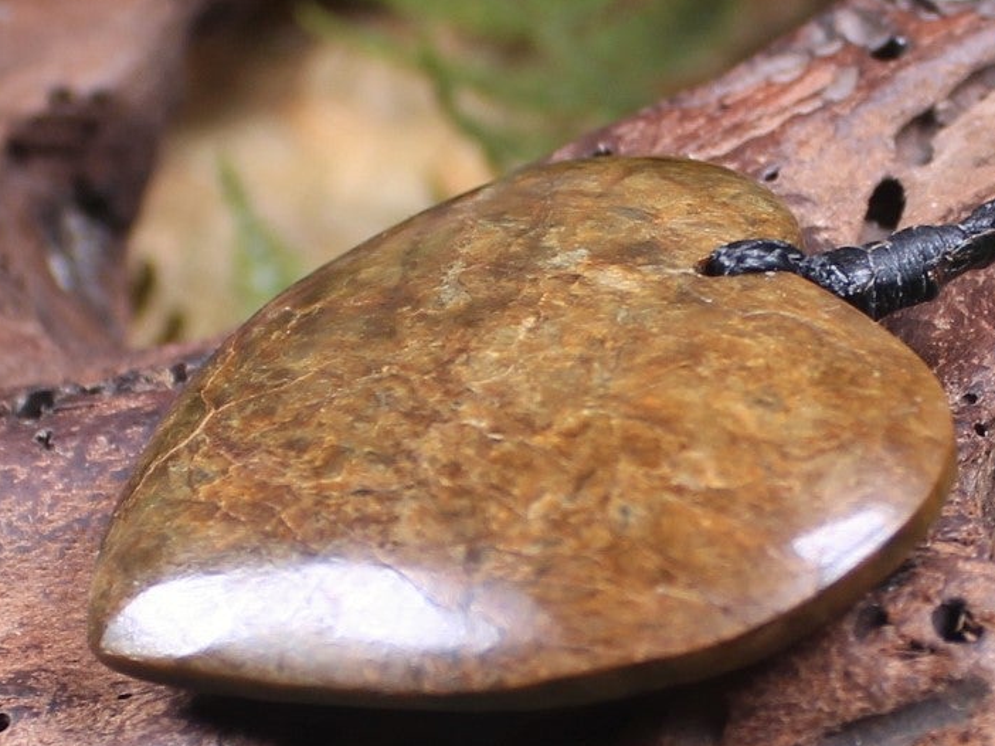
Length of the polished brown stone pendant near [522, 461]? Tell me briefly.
At its longest, the polished brown stone pendant near [522, 461] measures roughly 0.041 metres.
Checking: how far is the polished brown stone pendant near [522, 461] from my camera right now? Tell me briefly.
The depth of the polished brown stone pendant near [522, 461] is 0.178 metres.
